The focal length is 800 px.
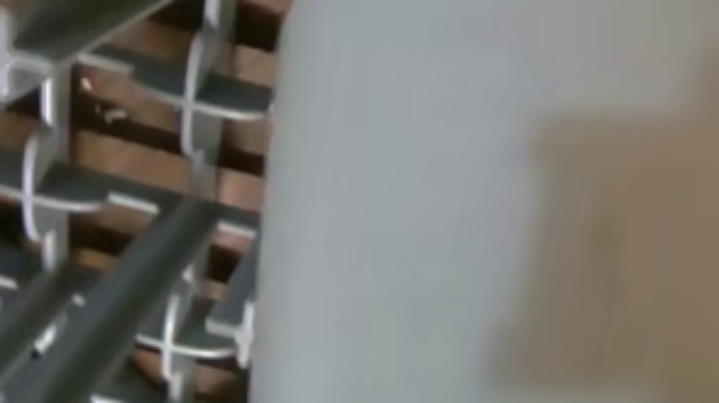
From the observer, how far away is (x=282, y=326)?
0.086 meters

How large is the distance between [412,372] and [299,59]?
0.041m

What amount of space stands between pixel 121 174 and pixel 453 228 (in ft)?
0.579

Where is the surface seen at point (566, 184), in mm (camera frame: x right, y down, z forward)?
(20, -2, 73)

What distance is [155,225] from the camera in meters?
0.208

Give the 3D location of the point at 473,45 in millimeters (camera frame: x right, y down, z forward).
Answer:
(12, -16, 79)

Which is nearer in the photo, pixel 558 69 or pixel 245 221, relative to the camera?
pixel 558 69

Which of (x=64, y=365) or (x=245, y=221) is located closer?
(x=64, y=365)

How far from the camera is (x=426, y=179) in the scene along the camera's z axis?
0.253 feet

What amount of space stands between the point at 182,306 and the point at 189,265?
0.029m

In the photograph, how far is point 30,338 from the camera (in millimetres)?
228

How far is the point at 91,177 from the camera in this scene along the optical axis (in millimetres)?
220

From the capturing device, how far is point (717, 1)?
0.266ft

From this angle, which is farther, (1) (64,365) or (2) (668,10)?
(1) (64,365)

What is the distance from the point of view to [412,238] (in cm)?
7.6

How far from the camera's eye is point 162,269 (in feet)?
0.654

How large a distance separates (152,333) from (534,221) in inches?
7.15

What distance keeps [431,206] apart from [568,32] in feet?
0.073

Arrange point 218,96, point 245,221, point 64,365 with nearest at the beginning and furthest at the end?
point 64,365 → point 218,96 → point 245,221

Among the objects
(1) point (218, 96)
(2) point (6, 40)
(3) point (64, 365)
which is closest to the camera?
(2) point (6, 40)

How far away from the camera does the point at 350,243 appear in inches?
3.15

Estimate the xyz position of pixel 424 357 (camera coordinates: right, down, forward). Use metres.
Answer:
(0.006, 0.014, 0.073)

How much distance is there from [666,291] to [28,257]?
8.54 inches
